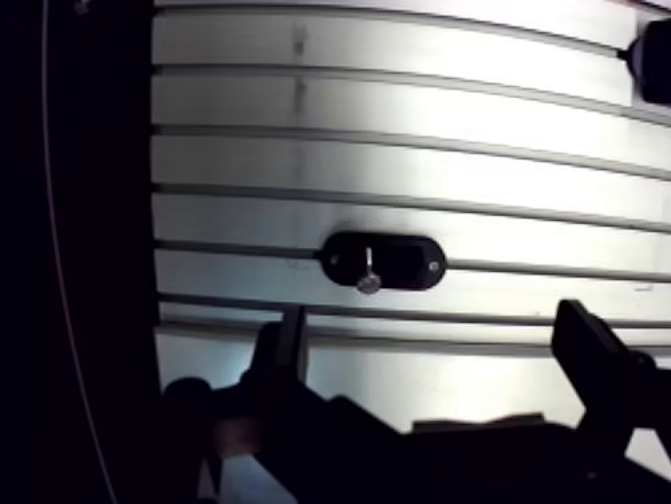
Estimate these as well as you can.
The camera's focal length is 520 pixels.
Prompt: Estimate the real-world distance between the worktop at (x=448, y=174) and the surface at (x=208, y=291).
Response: ~22.8 cm

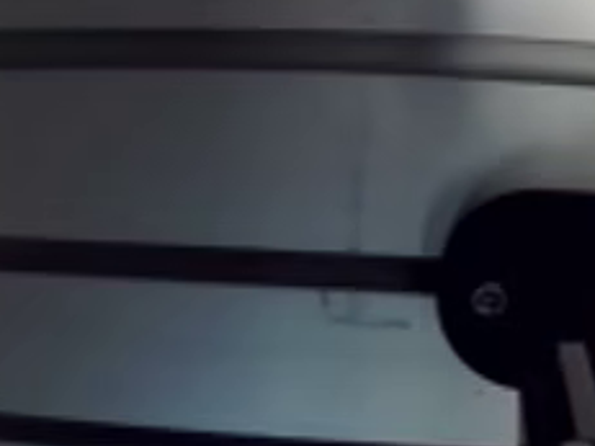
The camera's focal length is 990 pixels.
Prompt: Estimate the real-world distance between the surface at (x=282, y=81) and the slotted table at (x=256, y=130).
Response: ~1.2 cm

